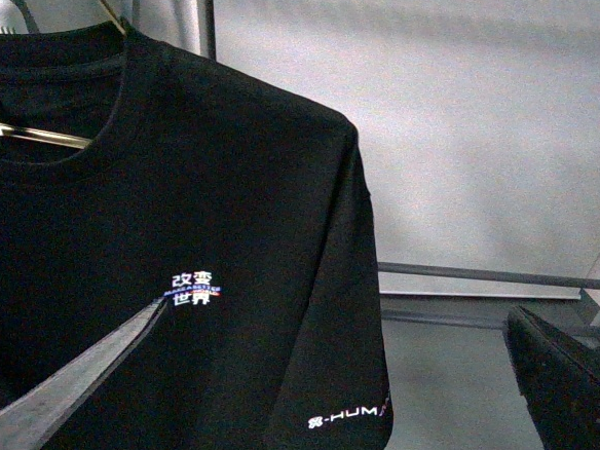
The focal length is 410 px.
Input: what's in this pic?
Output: A black top with small printed text on the chest and sleeve hangs on a hanger in front of a pale grey panel and metal bars, with dark gripper fingers at the lower edges.
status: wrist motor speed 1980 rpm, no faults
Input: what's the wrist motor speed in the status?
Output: The wrist motor speed is 1980 rpm.
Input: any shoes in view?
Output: No, no shoes.
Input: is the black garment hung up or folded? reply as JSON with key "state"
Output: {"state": "hung up"}
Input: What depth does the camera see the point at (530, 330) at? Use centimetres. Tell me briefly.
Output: Somewhere near 9.1 centimetres.
